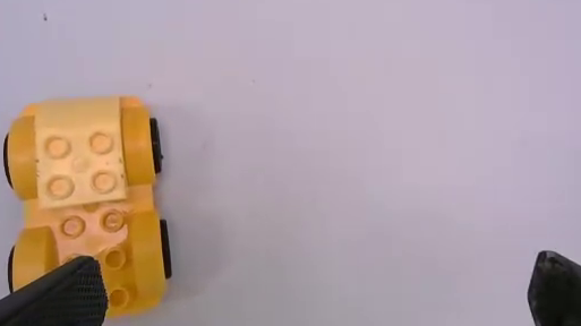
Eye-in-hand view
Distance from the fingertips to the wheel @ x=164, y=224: 0.131 meters.
